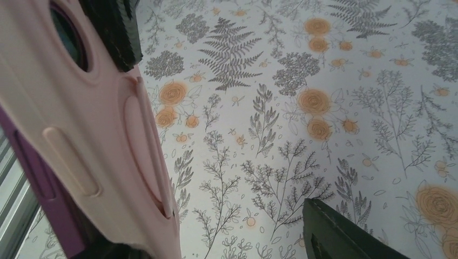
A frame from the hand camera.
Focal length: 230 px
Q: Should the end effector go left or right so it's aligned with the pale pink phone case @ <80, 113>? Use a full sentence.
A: Relative to my fingers, the pale pink phone case @ <80, 113> is on my left.
